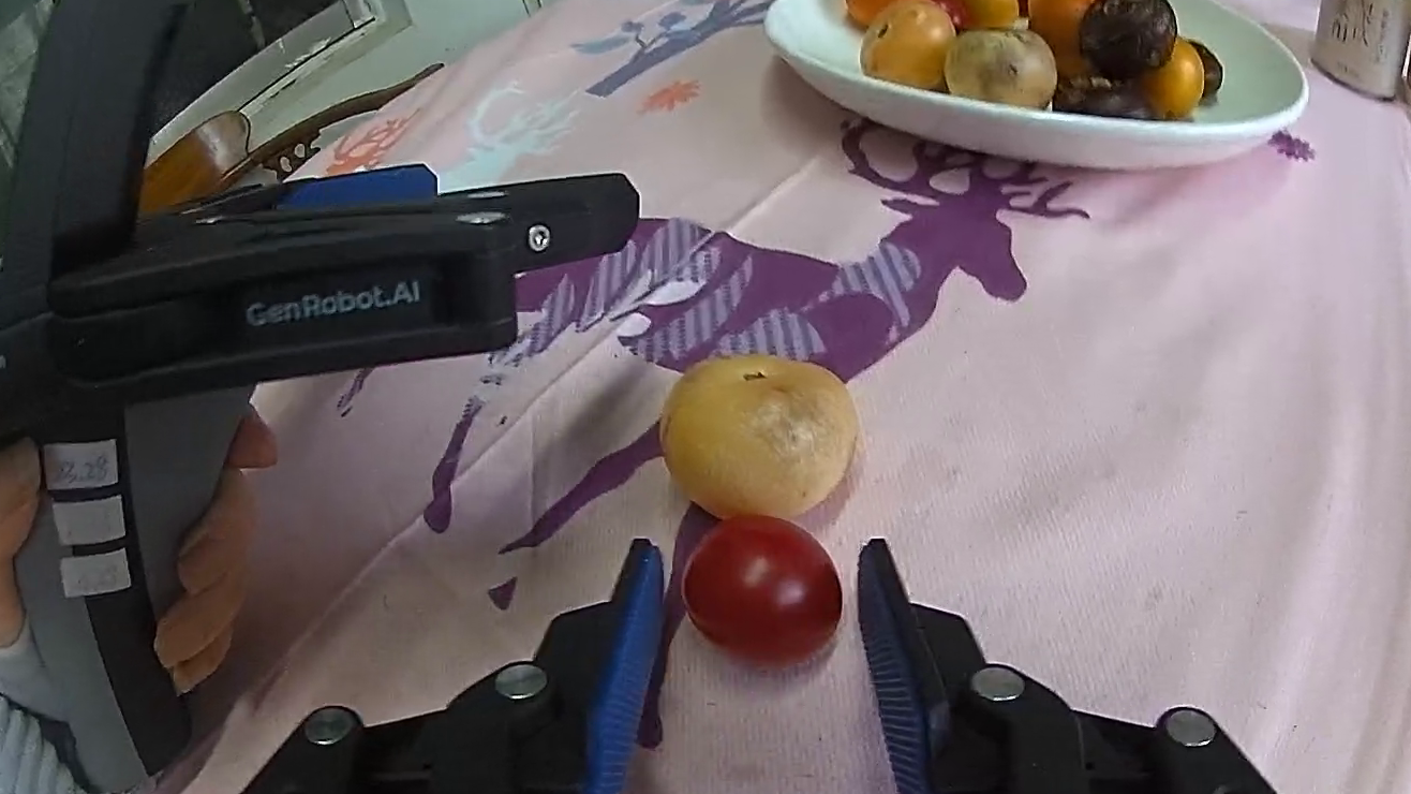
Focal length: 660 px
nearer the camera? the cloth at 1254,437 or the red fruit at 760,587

The red fruit is closer to the camera.

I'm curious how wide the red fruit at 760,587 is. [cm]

Maybe 3.0cm.

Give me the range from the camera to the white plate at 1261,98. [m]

Roughly 0.208m.

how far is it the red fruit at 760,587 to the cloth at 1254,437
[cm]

About 12.9cm.

